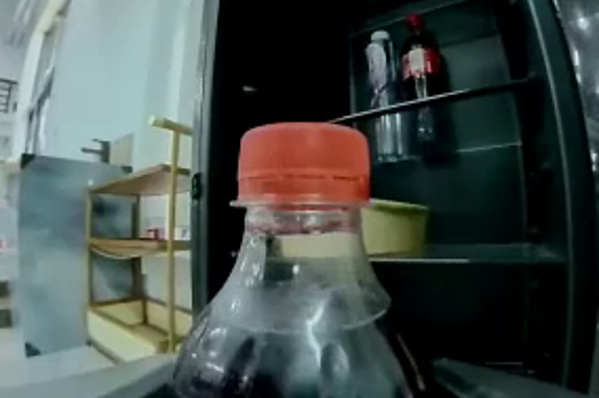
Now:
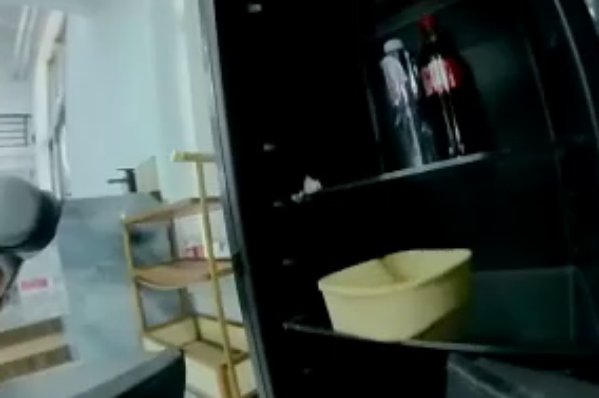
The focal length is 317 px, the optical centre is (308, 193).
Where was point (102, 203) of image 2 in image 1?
[72, 165]
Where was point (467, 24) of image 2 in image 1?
[449, 27]
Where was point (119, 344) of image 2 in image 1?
[63, 314]
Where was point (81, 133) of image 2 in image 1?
[64, 104]
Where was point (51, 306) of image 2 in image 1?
[1, 268]
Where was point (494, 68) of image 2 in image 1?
[468, 64]
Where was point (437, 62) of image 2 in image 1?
[417, 50]
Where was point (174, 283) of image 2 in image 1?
[128, 252]
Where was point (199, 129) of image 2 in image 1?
[182, 109]
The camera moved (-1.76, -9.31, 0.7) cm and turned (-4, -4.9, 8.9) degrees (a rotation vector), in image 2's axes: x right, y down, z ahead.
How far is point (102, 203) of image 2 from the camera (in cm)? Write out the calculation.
Same point in image 1: (72, 165)
Lens distortion: too large to triangulate
Depth ≈ 124.9 cm
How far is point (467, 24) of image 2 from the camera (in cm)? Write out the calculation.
Same point in image 1: (449, 27)
Lens distortion: too large to triangulate
Depth ≈ 44.2 cm
